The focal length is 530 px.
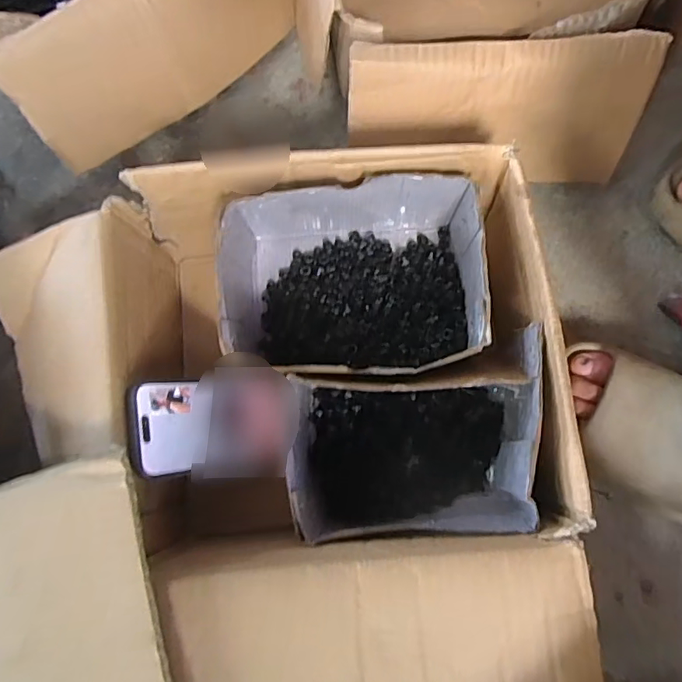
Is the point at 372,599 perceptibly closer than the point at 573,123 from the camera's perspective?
Yes

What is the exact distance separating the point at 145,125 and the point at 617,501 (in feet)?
1.92

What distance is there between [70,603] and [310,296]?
0.29m

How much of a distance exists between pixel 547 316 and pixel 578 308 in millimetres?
160

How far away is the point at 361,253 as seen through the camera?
50.1cm

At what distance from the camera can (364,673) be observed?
0.34m

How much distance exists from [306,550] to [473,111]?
1.257ft

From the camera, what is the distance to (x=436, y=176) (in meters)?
0.42

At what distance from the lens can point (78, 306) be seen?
398 mm

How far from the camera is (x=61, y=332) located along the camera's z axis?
40.2cm

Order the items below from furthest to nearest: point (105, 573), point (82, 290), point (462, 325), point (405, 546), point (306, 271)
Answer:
point (306, 271)
point (462, 325)
point (82, 290)
point (405, 546)
point (105, 573)

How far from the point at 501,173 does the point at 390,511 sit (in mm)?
296

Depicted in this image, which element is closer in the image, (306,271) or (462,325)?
(462,325)

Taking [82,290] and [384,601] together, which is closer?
[384,601]

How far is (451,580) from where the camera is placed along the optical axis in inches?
13.31

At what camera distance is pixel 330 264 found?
0.50 metres

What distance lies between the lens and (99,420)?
1.229 ft

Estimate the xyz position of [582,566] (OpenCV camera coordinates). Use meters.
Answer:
(0.154, 0.144, 0.335)

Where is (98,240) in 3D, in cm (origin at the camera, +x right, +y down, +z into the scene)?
(-18.4, -7.6, 40.1)

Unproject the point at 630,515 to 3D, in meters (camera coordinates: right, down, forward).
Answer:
(0.262, 0.158, 0.473)

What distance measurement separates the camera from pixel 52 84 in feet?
1.56

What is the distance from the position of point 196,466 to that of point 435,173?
294 millimetres

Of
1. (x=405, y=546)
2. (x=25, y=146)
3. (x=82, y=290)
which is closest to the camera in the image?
(x=405, y=546)
